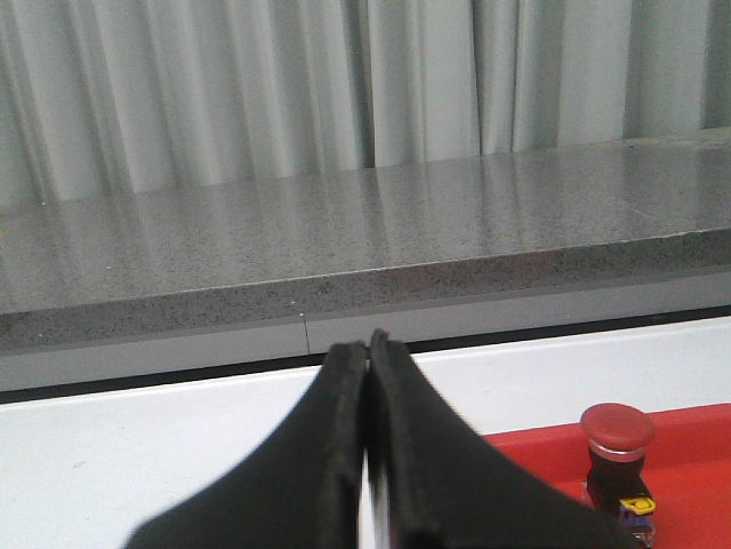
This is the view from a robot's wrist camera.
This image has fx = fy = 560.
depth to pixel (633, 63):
1010 millimeters
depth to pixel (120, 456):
470 millimeters
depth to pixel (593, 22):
982 millimeters
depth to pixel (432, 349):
592 millimeters
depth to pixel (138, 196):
1064 millimeters
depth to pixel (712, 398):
455 millimeters
